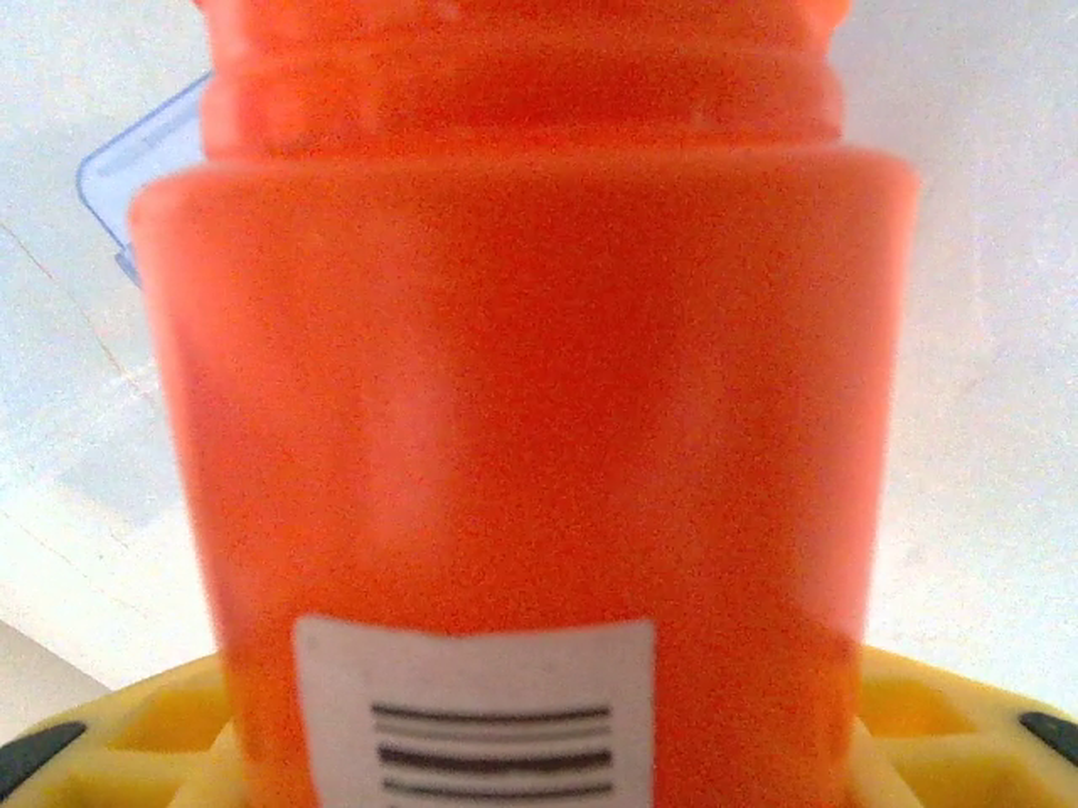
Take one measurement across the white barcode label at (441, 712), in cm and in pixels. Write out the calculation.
True size: about 2.7 cm
Endpoints: (302, 712), (652, 712)
Size in the image = 652 - 302 = 350 px
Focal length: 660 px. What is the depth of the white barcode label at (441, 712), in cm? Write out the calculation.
Depth = focal length * true size / size in the image = 660 * 2.7 / 350 = 5.1 cm
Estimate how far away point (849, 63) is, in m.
0.074
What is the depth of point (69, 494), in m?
0.257
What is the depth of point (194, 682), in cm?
6.9
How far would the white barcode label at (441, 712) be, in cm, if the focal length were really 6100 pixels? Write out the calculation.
Depth = focal length * true size / size in the image = 6100 * 2.7 / 350 = 47.1 cm
